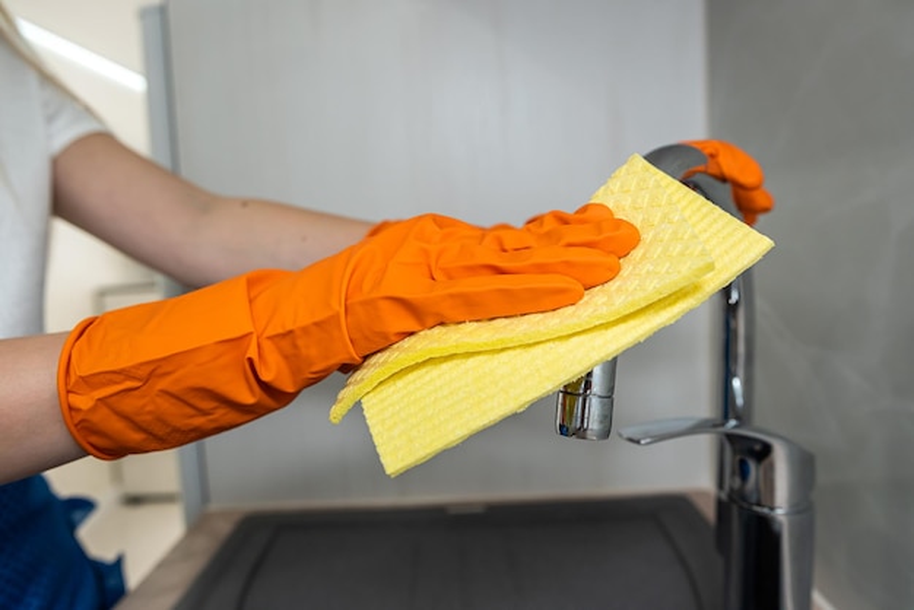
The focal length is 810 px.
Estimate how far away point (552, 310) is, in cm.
36.2
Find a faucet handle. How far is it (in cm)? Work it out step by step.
Position in the image: (745, 461)
Edges: (627, 426), (812, 488)
Size in the image = √((812 - 627)² + (488 - 426)²) = 195 px
Actual size ≈ 11.0 cm
Depth = focal length × actual size / size in the image = 810 × 11.0 / 195 = 45.7 cm
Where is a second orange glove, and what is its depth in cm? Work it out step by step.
Position in the image: (313, 323)
Edges: (63, 402), (632, 226)
Size in the image = √((632 - 63)² + (402 - 226)²) = 596 px
Actual size ≈ 28.6 cm
Depth = focal length × actual size / size in the image = 810 × 28.6 / 596 = 38.9 cm
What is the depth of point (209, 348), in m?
0.380
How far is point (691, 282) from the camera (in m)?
0.325
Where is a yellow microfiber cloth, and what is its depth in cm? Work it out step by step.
Position in the image: (562, 339)
Edges: (374, 435), (738, 221)
Size in the image = √((738 - 374)² + (435 - 221)²) = 422 px
Actual size ≈ 18.1 cm
Depth = focal length × actual size / size in the image = 810 × 18.1 / 422 = 34.7 cm
